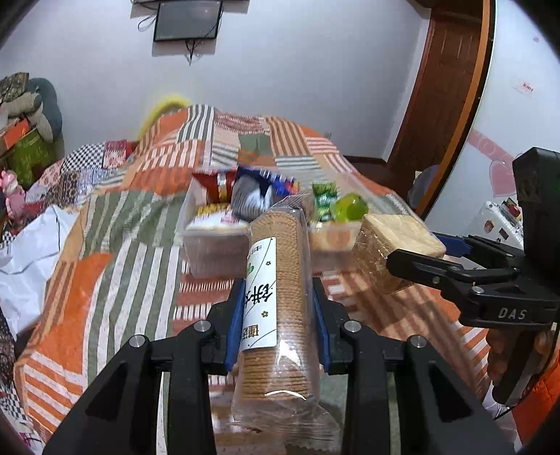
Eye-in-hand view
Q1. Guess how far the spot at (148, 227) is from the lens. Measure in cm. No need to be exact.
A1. 27 centimetres.

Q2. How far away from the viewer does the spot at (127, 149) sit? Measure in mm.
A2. 736 millimetres.

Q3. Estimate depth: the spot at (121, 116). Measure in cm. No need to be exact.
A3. 106 centimetres.

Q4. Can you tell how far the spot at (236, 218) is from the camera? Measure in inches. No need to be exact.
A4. 9 inches.

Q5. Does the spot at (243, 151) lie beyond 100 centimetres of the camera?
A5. No.

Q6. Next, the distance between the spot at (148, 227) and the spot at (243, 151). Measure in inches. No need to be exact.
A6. 16 inches.

